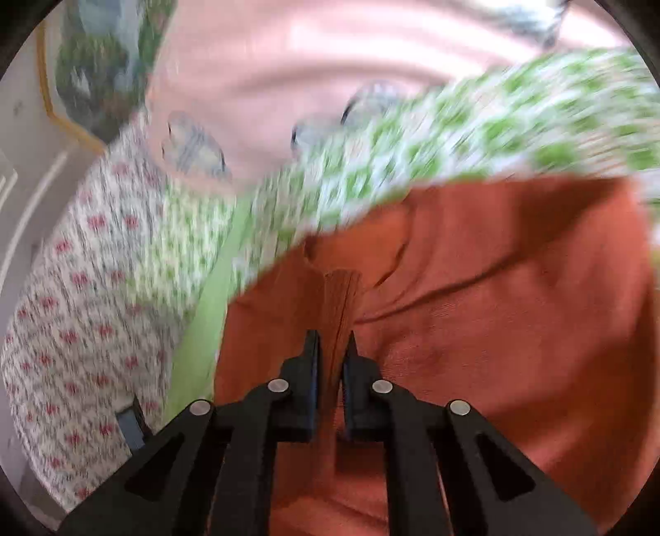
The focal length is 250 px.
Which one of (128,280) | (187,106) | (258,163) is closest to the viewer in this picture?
(187,106)

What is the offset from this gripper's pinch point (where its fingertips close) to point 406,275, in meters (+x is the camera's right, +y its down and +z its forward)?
(0.056, -0.034, 0.047)

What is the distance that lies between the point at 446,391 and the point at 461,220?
4.46 inches

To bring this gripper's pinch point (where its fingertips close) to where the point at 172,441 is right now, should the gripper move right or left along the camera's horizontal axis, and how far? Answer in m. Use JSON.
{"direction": "left", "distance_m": 0.045}

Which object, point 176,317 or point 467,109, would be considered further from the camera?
point 176,317

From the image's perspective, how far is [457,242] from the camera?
15.6 cm

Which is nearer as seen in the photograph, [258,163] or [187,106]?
[187,106]

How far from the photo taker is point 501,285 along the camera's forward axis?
129 mm

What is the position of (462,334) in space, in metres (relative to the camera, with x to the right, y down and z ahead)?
(0.083, 0.039, 0.137)

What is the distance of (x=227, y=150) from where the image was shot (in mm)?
431

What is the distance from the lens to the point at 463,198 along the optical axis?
6.24 inches

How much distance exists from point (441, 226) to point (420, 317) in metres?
0.07

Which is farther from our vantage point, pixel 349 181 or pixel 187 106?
pixel 187 106

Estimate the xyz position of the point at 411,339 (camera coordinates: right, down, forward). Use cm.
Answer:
(5.5, 4.4, 15.5)

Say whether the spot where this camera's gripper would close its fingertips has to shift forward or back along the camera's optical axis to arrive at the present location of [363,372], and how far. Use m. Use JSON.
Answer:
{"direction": "back", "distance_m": 0.040}

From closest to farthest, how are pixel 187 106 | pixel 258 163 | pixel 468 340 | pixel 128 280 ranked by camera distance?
pixel 468 340 → pixel 187 106 → pixel 258 163 → pixel 128 280

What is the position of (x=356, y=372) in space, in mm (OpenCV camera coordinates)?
(11, 38, 89)

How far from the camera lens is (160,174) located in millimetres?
580

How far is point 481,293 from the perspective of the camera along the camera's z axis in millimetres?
138

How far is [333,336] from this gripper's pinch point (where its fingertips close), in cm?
2.5

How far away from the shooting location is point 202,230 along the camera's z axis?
23.36 inches

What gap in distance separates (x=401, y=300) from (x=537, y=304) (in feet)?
0.31

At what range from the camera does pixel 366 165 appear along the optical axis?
0.874ft

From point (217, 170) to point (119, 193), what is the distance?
303 mm

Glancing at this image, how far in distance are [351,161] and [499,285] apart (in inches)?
8.86

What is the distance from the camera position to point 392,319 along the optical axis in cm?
17.0

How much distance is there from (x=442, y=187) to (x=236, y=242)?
0.43 metres
